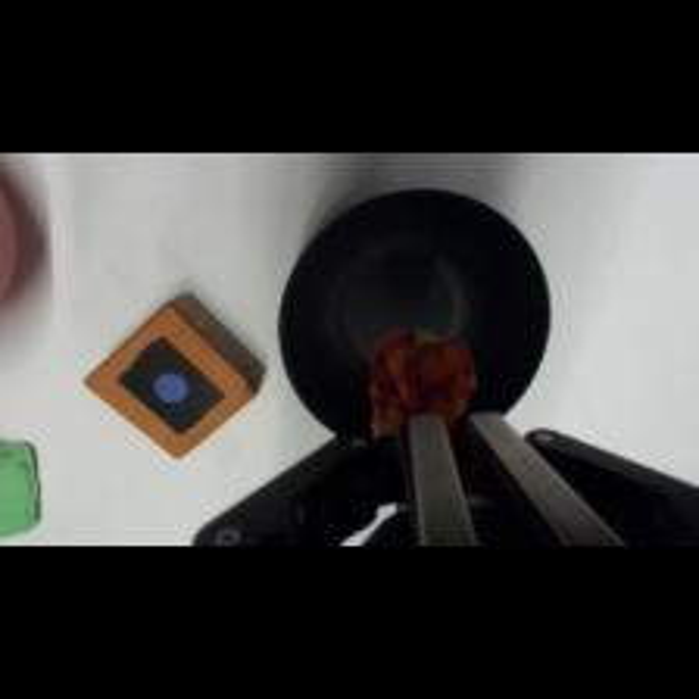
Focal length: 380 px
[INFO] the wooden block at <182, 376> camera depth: 26.5 centimetres
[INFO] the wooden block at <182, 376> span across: 9.2 centimetres
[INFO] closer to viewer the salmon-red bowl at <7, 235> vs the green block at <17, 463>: the salmon-red bowl
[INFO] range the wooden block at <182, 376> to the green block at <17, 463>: 17.2 centimetres
